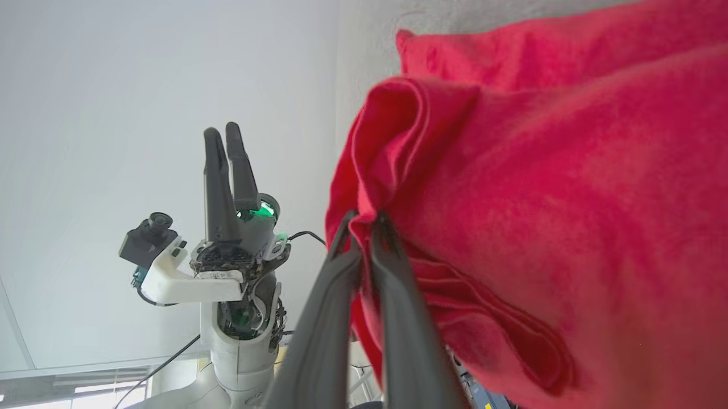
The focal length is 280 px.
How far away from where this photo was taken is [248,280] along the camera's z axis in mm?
221

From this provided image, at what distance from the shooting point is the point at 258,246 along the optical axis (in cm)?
23.8

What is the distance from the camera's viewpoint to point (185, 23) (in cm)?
54.8

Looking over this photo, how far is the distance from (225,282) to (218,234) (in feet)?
0.117

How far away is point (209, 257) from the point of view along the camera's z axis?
0.719 feet

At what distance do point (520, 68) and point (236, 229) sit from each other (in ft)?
0.731

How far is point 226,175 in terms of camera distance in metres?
0.211

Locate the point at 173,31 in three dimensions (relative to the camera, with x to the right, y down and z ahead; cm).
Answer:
(-38.4, -34.4, 54.8)

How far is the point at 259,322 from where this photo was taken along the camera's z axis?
26.9 cm

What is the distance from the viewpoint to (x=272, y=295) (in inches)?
10.89

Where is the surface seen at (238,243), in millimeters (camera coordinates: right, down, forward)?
(-98, 34, 217)

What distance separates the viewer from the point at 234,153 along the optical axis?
0.249 metres

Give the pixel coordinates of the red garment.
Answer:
[540,170]

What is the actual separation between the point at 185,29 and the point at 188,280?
1.931 ft
